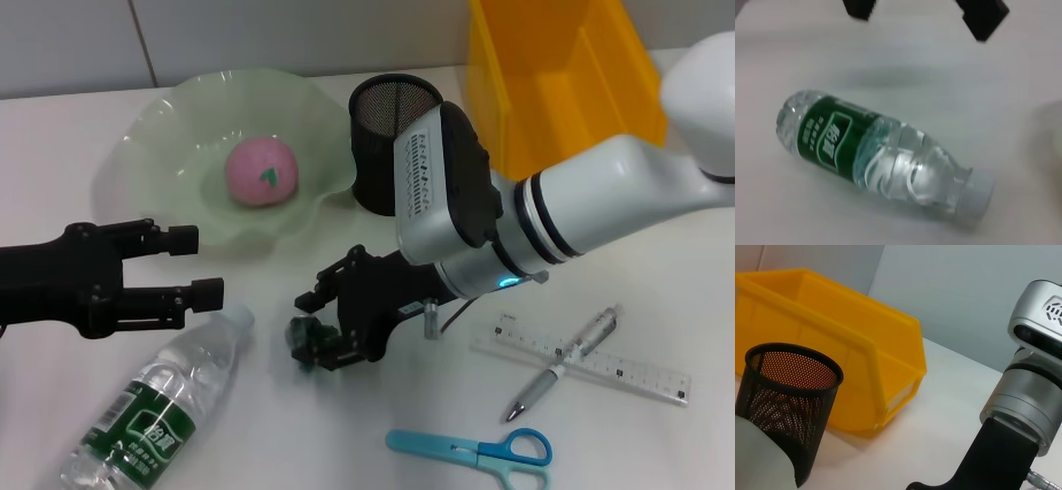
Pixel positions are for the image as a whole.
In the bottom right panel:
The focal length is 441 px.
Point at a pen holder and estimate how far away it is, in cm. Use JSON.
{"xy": [785, 401], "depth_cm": 35.0}
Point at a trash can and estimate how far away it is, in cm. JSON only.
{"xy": [835, 343], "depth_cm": 46.8}
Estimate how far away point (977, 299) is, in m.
0.95
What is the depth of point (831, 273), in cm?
75.9
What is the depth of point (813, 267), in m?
0.69
